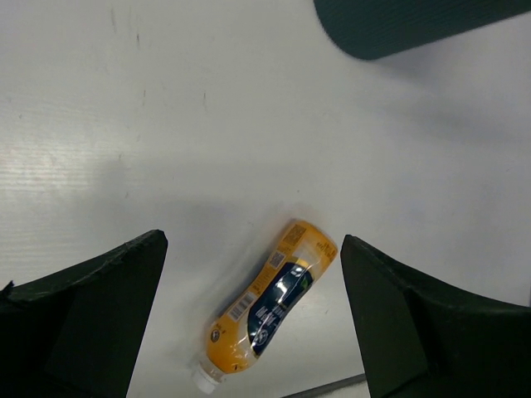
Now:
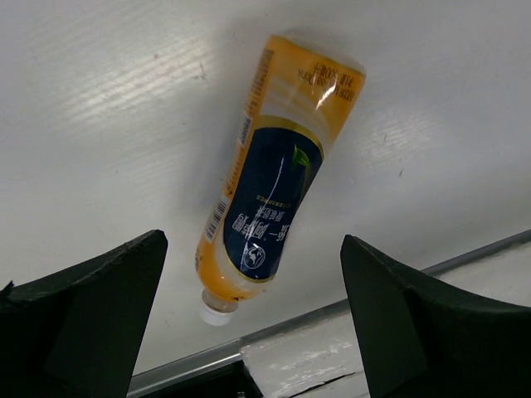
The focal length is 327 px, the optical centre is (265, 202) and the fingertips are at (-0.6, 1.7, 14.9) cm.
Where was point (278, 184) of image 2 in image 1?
[289, 295]
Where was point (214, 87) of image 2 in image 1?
[255, 231]
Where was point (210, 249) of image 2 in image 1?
[234, 326]
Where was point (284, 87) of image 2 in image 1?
[308, 246]
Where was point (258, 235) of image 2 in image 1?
[268, 322]
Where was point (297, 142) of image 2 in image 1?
[305, 274]
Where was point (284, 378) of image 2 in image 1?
out of view
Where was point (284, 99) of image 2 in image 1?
[306, 251]
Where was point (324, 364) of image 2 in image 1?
out of view
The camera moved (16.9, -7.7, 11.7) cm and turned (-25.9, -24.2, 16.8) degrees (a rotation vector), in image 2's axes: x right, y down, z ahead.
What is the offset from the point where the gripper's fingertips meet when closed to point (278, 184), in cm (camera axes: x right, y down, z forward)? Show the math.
Match in image 1: (289, 295)
Lens distortion: small
Corrected for the turn = (289, 295) rotated by (25.9, 24.2, -16.8) degrees = (447, 111)
Disparity in x = 447 − 278 = 169 px
Pixels from centre = 447 − 265 = 182 px
Depth = (focal length × move right − pixels from centre × move ahead) ÷ disparity = (327 × 16.9 − 182 × 11.7) ÷ 169 = (5526.3 − 2129.4) ÷ 169 = 3396.9 ÷ 169 = 20.1 cm
Right of the camera = (x − centre x) × depth ÷ focal length = (278 − 265) × 20.1 ÷ 327 = 0.8 cm
Down from the camera = (y − centre y) × depth ÷ focal length = (184 − 202) × 20.1 ÷ 327 = -1.1 cm
Offset = (right, down, depth) − fingertips = (0.8, -1.1, 20.1) − (-0.6, 1.7, 14.9) = (1.4, -2.8, 5.2) cm
Between the fingers? no
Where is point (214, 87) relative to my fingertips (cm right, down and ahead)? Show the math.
Match in image 1: (255, 231)
Lens distortion: small
Corrected for the turn = (255, 231) rotated by (25.9, 24.2, -16.8) degrees = (391, 52)
Disparity in x = 391 − 214 = 177 px
Pixels from centre = 391 − 265 = 126 px
Depth = (focal length × move right − pixels from centre × move ahead) ÷ disparity = (327 × 16.9 − 126 × 11.7) ÷ 177 = (5526.3 − 1474.2) ÷ 177 = 4052.1 ÷ 177 = 22.9 cm
Right of the camera = (x − centre x) × depth ÷ focal length = (214 − 265) × 22.9 ÷ 327 = -3.6 cm
Down from the camera = (y − centre y) × depth ÷ focal length = (87 − 202) × 22.9 ÷ 327 = -8.1 cm
Offset = (right, down, depth) − fingertips = (-3.6, -8.1, 22.9) − (-0.6, 1.7, 14.9) = (-3.0, -9.8, 8.0) cm
Between the fingers? no
